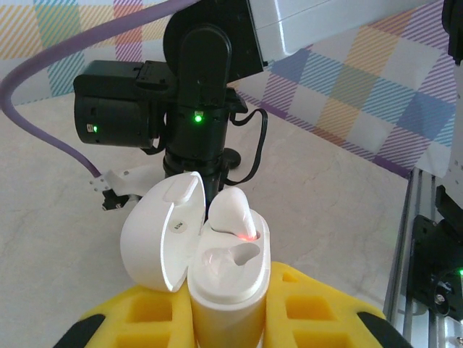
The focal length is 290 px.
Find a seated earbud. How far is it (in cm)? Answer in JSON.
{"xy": [233, 212], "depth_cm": 8.6}
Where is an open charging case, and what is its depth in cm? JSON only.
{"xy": [230, 286], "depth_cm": 6.6}
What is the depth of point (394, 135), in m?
0.696
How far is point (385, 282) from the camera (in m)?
0.403
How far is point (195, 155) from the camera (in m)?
0.254
